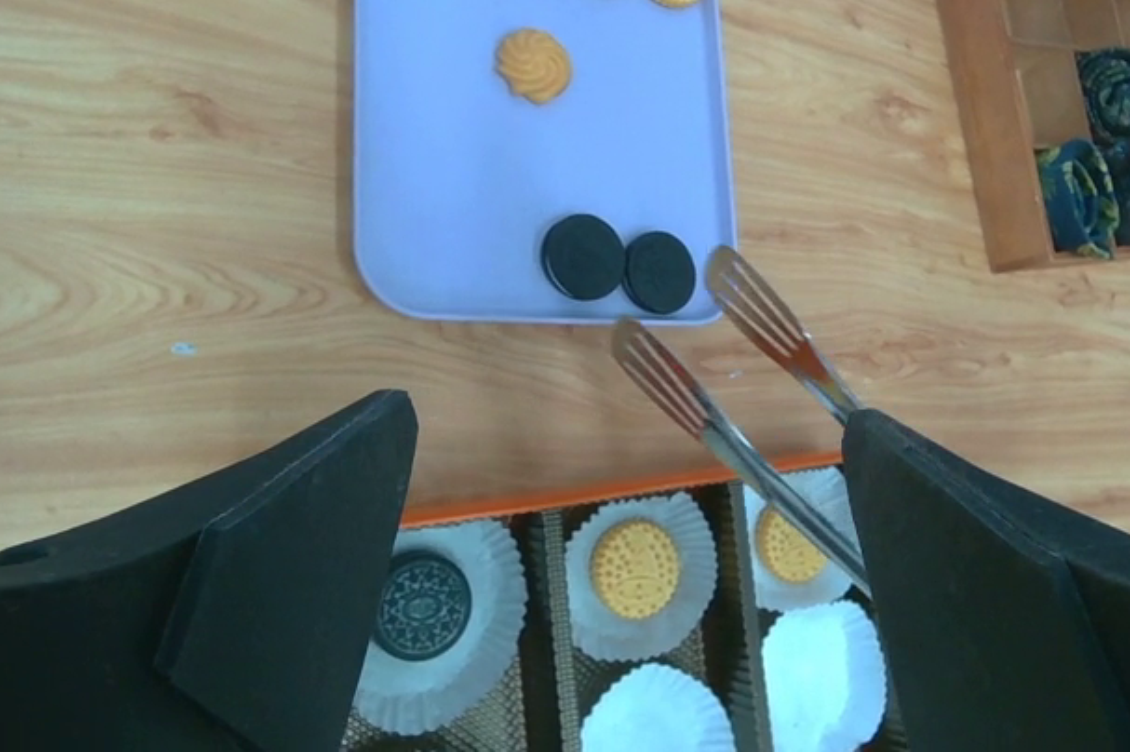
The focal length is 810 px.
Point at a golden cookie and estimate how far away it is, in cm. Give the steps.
Pixel: (635, 564)
Opposite edges: (634, 520), (634, 618)
Size in the image = 618 − 520 = 98 px
Physical size ≈ 4.9 cm
Distance = focal length × physical size ÷ size in the image = 810 × 4.9 ÷ 98 = 40.5 cm
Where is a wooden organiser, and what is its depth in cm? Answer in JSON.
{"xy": [1041, 2], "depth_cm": 65.6}
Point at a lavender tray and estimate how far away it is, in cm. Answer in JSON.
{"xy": [481, 164], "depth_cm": 41.7}
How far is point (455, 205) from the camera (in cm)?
40.6
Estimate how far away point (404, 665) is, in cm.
34.9
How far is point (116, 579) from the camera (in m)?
0.07
